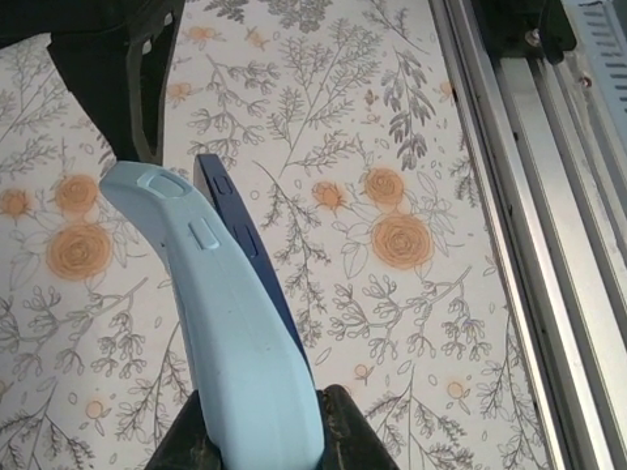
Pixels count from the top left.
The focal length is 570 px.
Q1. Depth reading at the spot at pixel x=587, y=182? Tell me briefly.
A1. Approximately 407 millimeters.

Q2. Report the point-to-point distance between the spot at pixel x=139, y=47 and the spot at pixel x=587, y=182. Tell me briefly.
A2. About 348 millimeters, straight-line.

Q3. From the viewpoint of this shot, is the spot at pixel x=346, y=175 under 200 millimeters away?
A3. no

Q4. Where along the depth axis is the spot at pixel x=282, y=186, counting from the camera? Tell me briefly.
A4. Depth: 376 millimeters.

